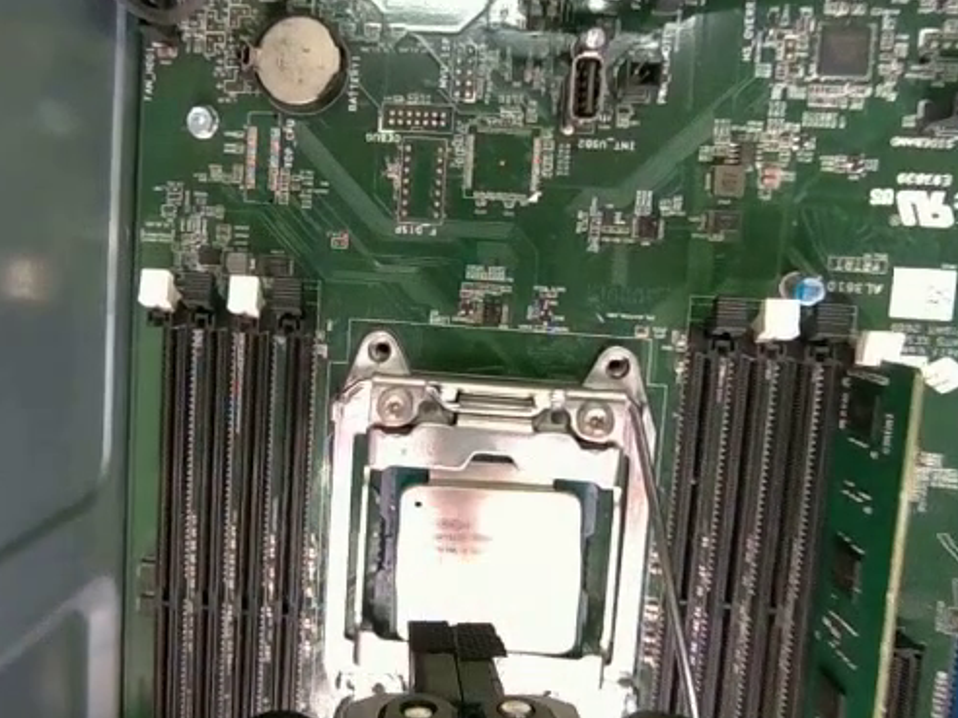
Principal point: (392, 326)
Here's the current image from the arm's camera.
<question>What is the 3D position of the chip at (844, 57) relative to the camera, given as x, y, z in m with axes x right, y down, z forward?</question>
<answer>(0.101, -0.060, 0.170)</answer>
